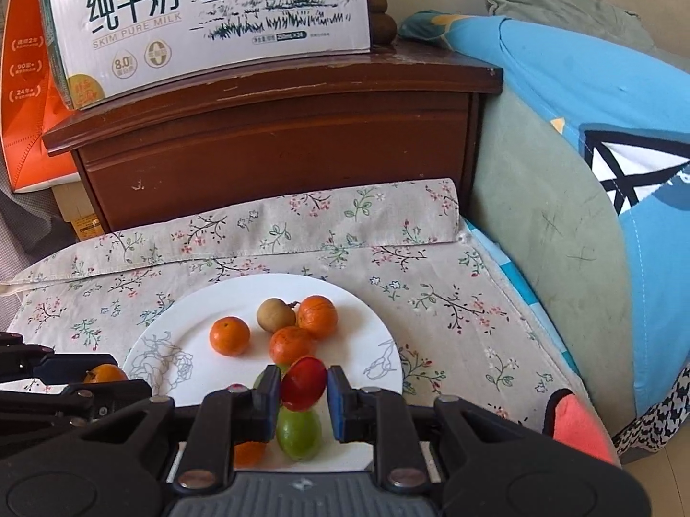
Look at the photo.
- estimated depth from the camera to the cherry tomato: 137 mm
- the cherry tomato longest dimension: 23 mm
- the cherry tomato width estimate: 16 mm
